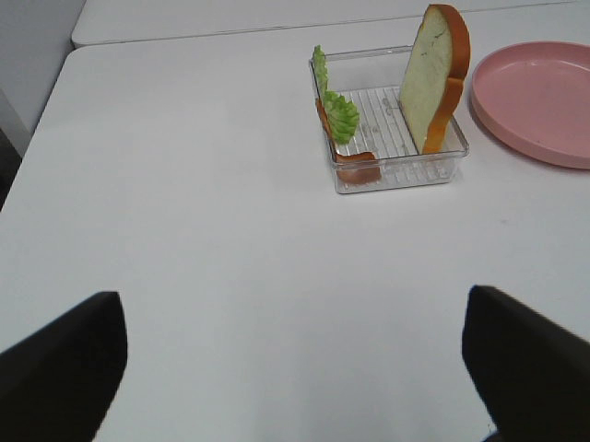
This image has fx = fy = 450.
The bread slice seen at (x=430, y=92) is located 39.5 cm from the end effector's fingertips.
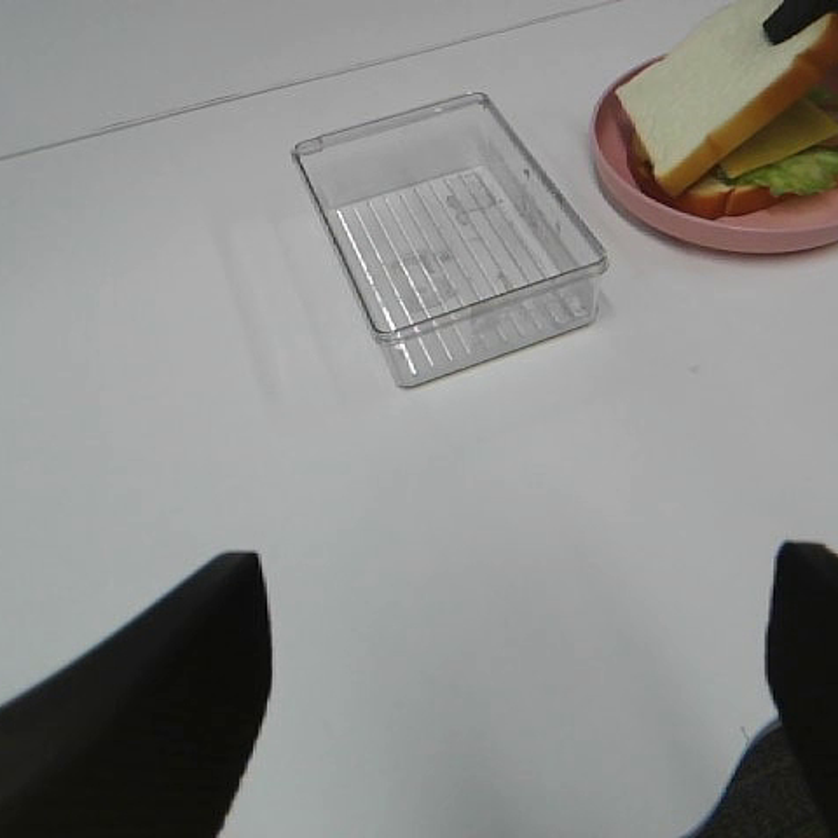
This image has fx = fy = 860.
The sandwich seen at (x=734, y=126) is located 44.7 cm from the end effector's fingertips.
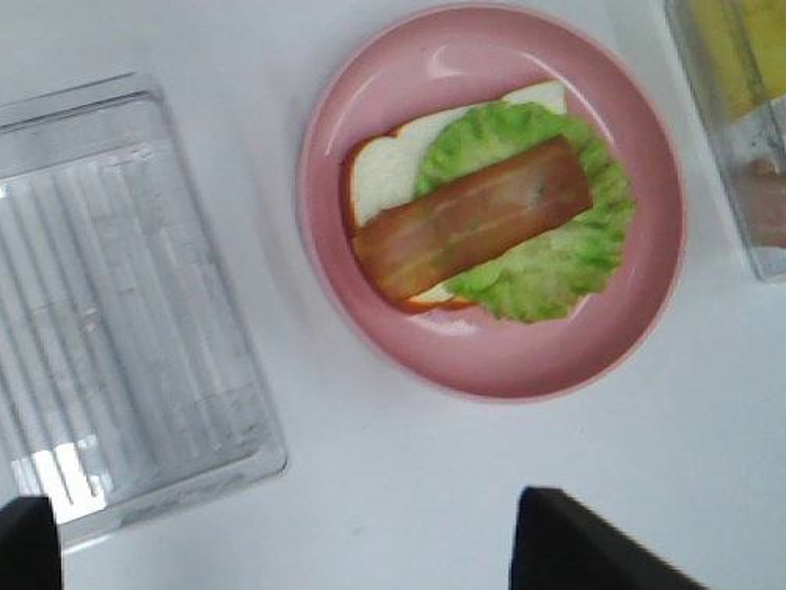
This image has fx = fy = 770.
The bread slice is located 30.4 cm from the end effector's fingertips.
